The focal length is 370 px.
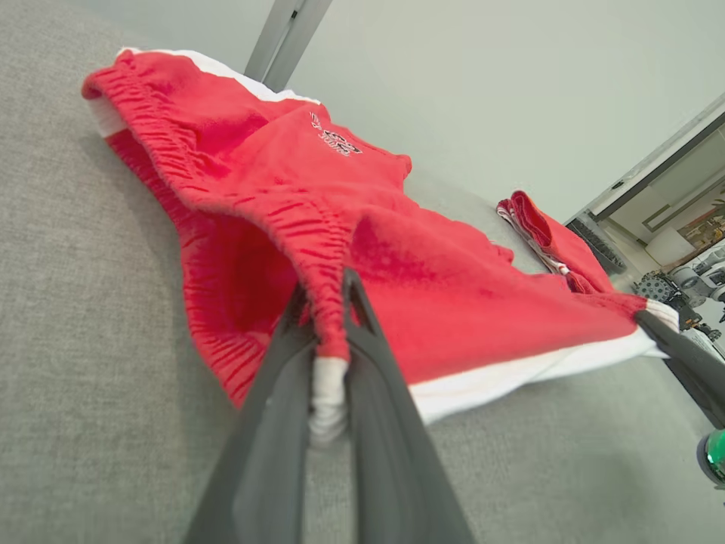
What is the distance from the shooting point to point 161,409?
117mm

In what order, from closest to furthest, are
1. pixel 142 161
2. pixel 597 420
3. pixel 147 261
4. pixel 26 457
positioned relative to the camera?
1. pixel 26 457
2. pixel 147 261
3. pixel 142 161
4. pixel 597 420

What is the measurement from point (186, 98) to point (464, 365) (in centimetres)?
18.6

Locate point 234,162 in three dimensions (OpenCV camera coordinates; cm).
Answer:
(-6.3, -5.4, 17.5)

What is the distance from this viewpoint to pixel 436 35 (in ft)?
2.142

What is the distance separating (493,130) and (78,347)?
0.916 meters

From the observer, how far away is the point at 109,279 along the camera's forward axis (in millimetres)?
129

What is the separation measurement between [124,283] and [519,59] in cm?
84.3

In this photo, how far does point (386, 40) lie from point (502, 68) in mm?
261

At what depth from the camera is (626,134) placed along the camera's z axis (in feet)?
3.262

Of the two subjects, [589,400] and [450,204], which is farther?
[450,204]

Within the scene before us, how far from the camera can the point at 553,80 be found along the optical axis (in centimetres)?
80.4

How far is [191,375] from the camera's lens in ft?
0.425

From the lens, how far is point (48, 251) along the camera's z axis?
120mm

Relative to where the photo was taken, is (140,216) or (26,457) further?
(140,216)

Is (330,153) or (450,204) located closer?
(330,153)

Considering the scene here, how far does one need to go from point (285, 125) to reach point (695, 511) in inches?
18.89

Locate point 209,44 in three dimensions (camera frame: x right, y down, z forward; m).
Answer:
(-0.244, -0.367, 0.551)

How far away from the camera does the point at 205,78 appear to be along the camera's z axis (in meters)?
0.190

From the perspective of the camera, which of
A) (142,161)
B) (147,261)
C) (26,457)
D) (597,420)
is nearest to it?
(26,457)

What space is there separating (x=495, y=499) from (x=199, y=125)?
237 mm

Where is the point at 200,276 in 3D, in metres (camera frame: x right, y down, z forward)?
(-0.062, 0.002, 0.136)

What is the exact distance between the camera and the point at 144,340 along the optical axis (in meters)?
0.126
